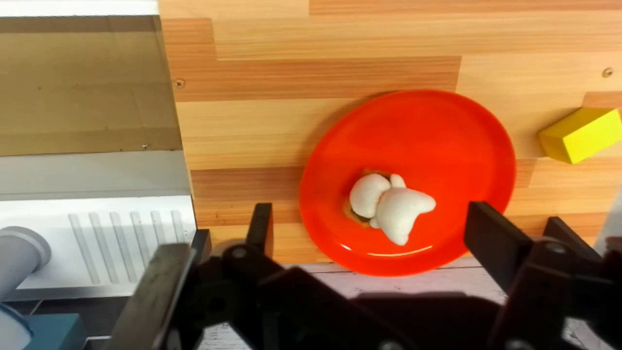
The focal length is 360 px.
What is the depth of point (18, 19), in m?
0.33
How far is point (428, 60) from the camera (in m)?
0.27
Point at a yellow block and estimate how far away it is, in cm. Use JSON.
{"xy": [588, 130], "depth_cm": 24.5}
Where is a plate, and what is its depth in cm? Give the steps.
Location: (420, 134)
Edges: (333, 260), (478, 103)
Size in pixels = √((478 - 333)² + (260 - 103)²) = 214 px
Real size ≈ 18.0 cm
Depth = focal length · real size / size in pixels = 360 · 18.0 / 214 = 30.3 cm
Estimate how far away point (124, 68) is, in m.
0.36
